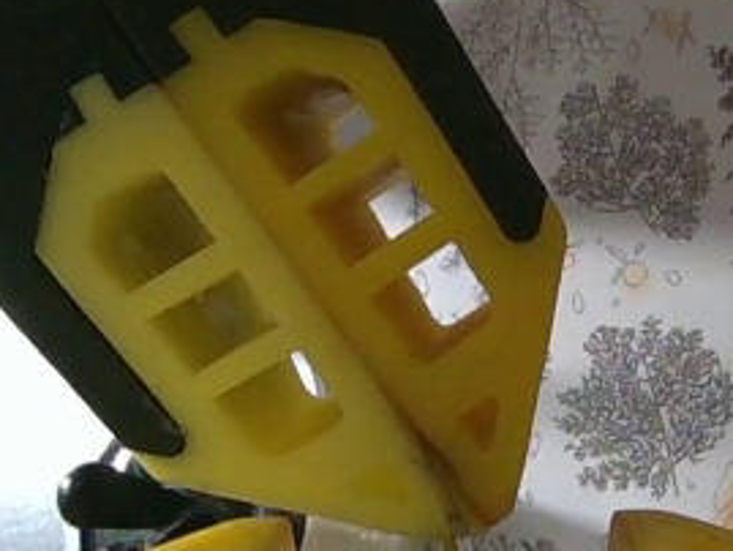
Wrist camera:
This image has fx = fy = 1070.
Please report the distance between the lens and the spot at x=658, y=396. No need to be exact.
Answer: 36cm
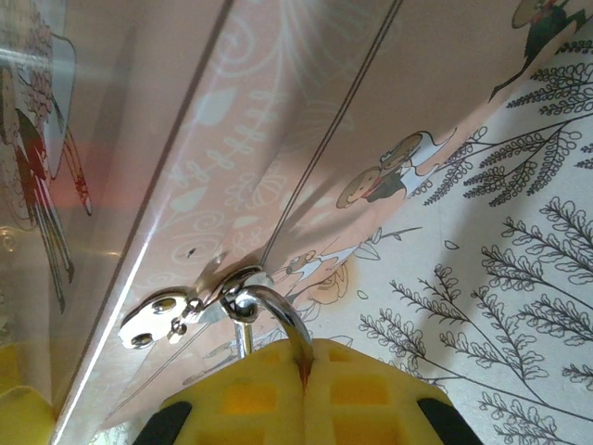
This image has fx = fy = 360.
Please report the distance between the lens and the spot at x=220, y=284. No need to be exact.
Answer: 8cm
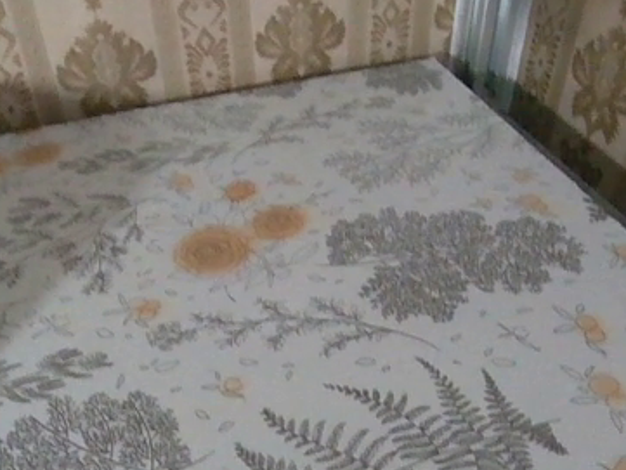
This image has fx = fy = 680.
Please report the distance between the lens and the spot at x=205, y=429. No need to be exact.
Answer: 27cm
